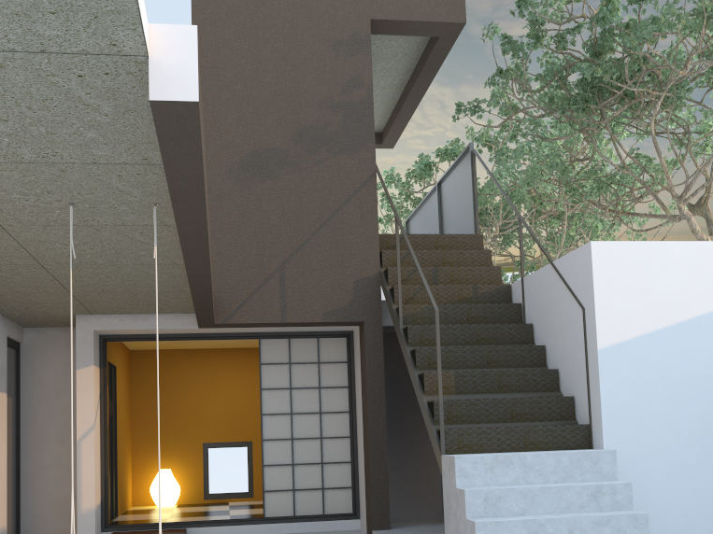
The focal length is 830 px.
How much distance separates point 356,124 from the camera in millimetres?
8292

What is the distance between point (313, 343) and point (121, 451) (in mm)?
2909

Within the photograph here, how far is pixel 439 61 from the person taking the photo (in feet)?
31.2

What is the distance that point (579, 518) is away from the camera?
5.10 metres

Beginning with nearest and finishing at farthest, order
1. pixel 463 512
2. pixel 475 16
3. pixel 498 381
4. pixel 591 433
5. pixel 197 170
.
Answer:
pixel 197 170 < pixel 463 512 < pixel 591 433 < pixel 498 381 < pixel 475 16

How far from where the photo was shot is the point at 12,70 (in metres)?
2.79

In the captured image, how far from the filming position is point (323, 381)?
849 centimetres

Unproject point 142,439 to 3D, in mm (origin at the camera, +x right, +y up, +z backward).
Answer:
(-2820, -2261, -10645)

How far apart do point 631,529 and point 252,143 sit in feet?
16.2

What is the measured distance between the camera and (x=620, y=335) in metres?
5.99

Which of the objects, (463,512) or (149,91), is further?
(463,512)

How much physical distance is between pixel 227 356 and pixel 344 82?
4.34 m

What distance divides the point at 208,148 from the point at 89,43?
17.7ft

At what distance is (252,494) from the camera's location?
35.2 ft

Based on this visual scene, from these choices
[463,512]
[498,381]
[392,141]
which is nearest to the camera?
[463,512]

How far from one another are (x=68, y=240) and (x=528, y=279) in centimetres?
399

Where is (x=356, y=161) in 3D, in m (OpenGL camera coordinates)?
(0.00, 1.02, -8.21)

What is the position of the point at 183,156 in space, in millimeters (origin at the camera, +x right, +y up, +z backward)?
(-664, 421, -3228)

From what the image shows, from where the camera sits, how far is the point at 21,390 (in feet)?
27.3

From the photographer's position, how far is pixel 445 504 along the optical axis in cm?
566

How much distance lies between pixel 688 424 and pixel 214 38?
5.53m

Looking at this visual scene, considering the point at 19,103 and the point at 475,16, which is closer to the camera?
the point at 19,103
